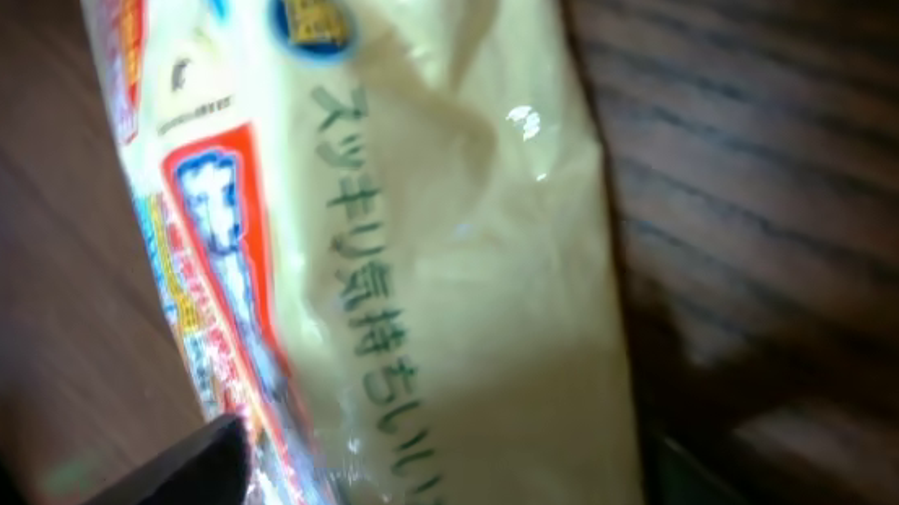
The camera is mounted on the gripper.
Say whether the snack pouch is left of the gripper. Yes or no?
Yes.
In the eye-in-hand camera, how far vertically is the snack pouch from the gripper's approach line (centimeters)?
Up by 5.5 centimeters.
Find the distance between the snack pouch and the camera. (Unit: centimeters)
7.1 centimeters.
